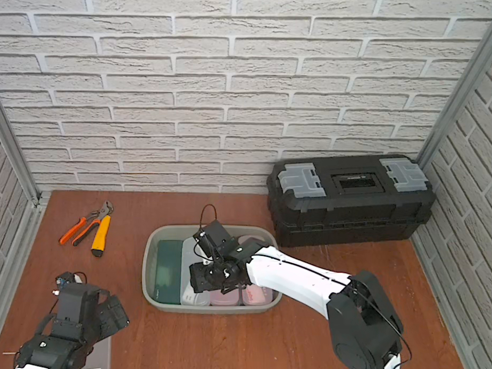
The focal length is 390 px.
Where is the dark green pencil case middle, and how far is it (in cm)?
(168, 282), 100.2 cm
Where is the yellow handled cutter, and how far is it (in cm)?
(98, 248), 109.0 cm
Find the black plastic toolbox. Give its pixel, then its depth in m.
(348, 200), 0.999 m
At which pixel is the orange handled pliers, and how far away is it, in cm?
(77, 232), 112.6 cm
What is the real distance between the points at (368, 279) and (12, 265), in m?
0.963
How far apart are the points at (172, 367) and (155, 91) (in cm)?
68.8
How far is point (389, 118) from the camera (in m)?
1.055
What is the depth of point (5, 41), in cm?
90.2
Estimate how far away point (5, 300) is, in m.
1.024
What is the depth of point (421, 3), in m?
0.832
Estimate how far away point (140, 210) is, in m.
1.203
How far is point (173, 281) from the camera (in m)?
1.007
